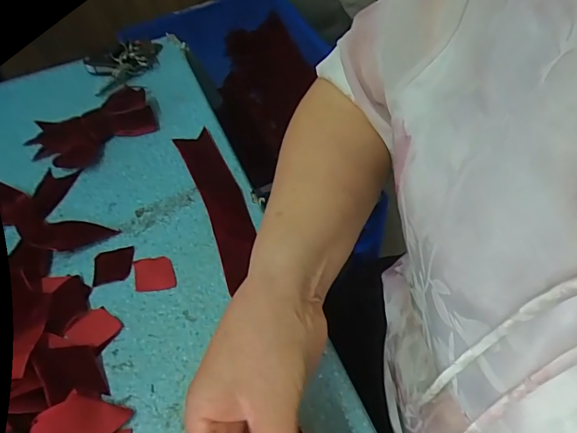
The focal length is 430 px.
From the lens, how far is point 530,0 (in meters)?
0.176

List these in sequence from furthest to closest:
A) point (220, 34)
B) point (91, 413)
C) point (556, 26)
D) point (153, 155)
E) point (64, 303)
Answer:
point (220, 34) > point (153, 155) > point (64, 303) > point (91, 413) > point (556, 26)

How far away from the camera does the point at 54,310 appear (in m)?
0.355

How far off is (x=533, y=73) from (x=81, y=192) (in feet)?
1.337

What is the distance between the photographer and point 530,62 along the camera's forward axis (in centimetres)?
17.6

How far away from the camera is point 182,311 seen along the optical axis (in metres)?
0.358

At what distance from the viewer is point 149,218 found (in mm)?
416

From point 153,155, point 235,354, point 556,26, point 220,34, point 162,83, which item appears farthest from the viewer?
point 220,34

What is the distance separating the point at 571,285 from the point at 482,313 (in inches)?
1.93

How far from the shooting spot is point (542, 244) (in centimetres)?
17.3

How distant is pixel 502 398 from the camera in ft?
0.632

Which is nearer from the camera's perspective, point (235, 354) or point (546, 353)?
point (546, 353)

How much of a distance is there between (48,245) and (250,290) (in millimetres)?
245

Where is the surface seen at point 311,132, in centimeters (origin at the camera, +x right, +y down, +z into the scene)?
(1.7, -6.1, 31.2)

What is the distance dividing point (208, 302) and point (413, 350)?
16.9 centimetres

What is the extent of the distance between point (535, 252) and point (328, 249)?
127 millimetres

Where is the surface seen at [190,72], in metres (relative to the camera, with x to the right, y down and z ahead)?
(-0.125, -0.184, 0.548)

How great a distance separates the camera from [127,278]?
379mm

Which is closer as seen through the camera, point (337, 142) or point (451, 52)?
point (451, 52)

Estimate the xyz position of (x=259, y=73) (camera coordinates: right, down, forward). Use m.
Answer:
(-0.056, -0.272, 0.819)

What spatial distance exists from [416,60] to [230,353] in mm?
189

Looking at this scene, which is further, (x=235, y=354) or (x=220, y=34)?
(x=220, y=34)

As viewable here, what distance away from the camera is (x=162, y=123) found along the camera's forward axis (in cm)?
49.3
